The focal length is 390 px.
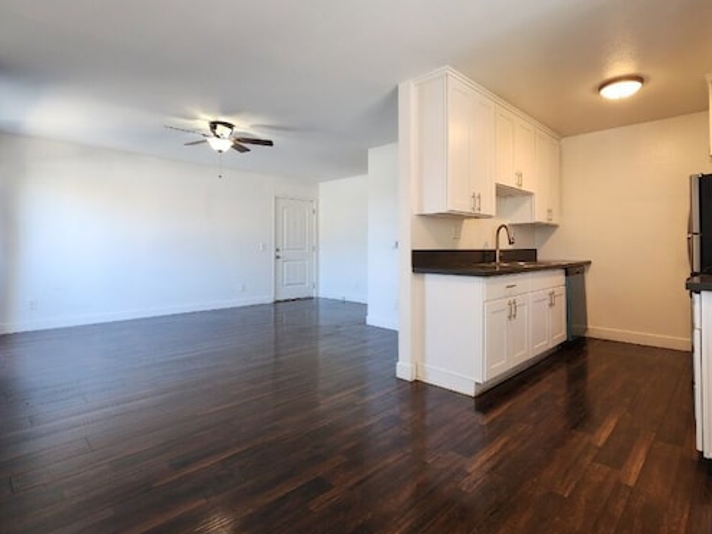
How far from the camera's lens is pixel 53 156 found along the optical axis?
5605 mm

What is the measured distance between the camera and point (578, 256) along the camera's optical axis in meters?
4.70

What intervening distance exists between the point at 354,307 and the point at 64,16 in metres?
5.61

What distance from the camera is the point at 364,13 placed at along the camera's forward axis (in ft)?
7.53

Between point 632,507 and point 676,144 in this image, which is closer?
point 632,507

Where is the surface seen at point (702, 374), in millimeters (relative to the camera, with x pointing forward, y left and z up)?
(1761, -1675, -518)

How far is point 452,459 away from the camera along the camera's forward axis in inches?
81.6

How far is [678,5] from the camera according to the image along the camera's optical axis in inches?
79.7

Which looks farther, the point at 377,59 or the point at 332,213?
the point at 332,213

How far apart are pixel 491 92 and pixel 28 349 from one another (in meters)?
5.51

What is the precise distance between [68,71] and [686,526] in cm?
487

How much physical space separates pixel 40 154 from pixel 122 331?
8.57 ft

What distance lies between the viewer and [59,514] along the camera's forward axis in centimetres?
183

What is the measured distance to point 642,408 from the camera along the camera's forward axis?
259 centimetres

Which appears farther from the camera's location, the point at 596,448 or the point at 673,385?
the point at 673,385

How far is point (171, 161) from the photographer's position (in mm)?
6591

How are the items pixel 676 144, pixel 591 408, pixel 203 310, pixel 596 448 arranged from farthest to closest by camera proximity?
pixel 203 310
pixel 676 144
pixel 591 408
pixel 596 448

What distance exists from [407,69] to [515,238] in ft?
8.70

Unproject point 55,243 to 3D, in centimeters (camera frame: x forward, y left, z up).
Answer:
(569, 404, 34)

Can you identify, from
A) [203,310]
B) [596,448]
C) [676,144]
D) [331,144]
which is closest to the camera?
[596,448]

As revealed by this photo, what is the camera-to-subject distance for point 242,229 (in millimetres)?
7479

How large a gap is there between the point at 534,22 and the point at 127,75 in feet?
10.6

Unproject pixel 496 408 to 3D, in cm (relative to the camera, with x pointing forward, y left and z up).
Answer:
(271, -100, -98)
